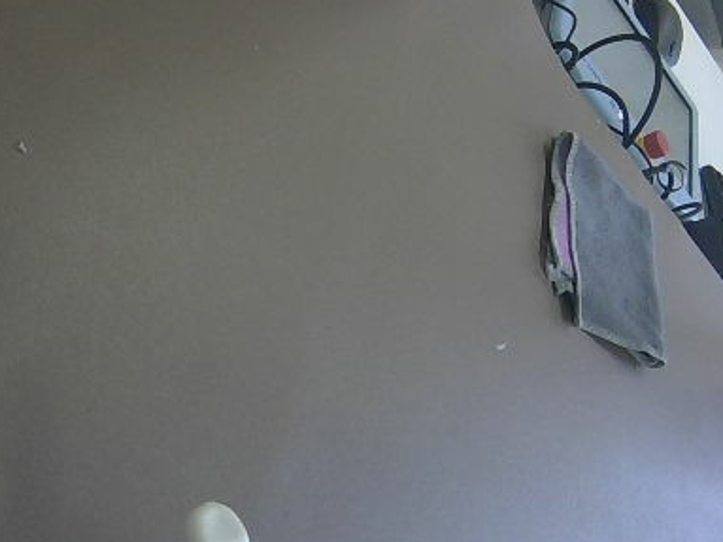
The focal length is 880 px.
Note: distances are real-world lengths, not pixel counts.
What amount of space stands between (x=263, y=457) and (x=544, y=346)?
244 mm

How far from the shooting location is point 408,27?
0.50 m

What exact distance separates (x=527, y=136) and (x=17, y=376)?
0.41 m

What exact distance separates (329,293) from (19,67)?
0.16m

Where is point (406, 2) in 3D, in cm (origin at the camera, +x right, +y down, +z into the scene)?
(2.6, -15.4, 50.6)

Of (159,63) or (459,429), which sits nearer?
(159,63)

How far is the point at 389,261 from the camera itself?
1.373ft

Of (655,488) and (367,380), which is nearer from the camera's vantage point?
(367,380)

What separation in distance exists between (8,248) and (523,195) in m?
0.36

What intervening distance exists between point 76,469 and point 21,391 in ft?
0.09

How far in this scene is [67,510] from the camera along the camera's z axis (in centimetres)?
25.2

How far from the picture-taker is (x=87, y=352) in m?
0.27

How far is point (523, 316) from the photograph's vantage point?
1.669ft

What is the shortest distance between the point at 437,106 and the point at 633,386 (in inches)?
9.39

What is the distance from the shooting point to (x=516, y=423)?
46.8 centimetres

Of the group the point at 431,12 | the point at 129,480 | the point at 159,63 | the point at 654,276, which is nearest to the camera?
the point at 129,480

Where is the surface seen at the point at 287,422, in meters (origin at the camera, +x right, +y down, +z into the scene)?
(-0.028, 0.057, 0.335)

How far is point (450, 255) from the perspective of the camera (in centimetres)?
46.4

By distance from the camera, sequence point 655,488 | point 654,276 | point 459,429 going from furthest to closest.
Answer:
1. point 654,276
2. point 655,488
3. point 459,429

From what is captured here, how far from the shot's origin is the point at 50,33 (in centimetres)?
29.0

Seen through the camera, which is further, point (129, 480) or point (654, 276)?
point (654, 276)

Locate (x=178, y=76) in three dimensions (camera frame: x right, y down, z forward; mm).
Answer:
(-71, -76, 337)

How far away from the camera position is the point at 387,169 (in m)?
0.44
